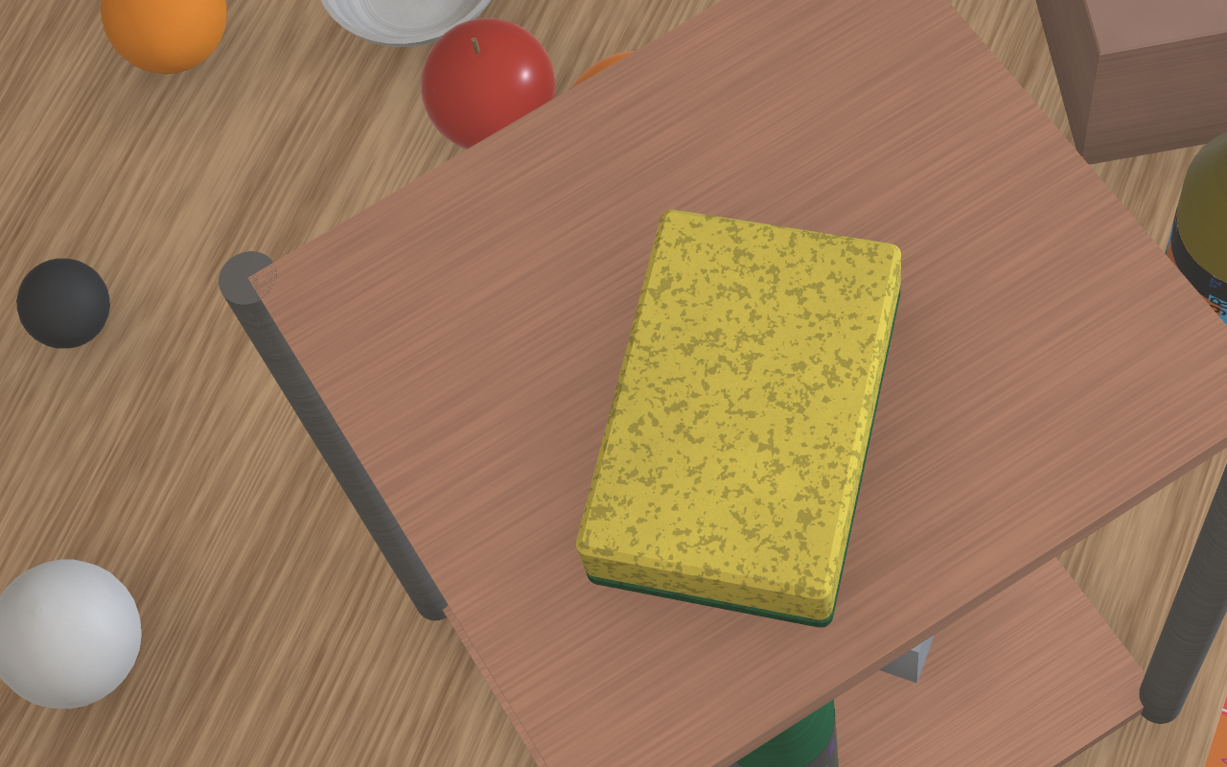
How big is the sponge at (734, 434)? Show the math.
Actual span ≈ 11.2 cm
Edge pixels: (699, 603), (778, 226)
Span in pixels = sqrt((778 - 699)^2 + (603 - 226)^2) = 385 px
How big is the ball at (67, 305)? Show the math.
Actual span ≈ 4.1 cm
Edge pixels: (22, 283), (104, 323)
Span in pixels = sqrt((104 - 22)^2 + (323 - 283)^2) = 91 px
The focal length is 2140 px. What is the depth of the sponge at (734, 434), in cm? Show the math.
Distance = focal length * actual span / span in pixels = 2140 * 11.2 / 385 = 62.3 cm
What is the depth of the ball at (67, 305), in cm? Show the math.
Distance = focal length * actual span / span in pixels = 2140 * 4.1 / 91 = 96.4 cm
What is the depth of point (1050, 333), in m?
0.628
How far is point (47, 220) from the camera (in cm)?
105.6
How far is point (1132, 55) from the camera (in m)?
0.921
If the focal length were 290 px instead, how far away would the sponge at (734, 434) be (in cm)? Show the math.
Distance = focal length * actual span / span in pixels = 290 * 11.2 / 385 = 8.4 cm
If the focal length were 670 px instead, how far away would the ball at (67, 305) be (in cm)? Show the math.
Distance = focal length * actual span / span in pixels = 670 * 4.1 / 91 = 30.2 cm
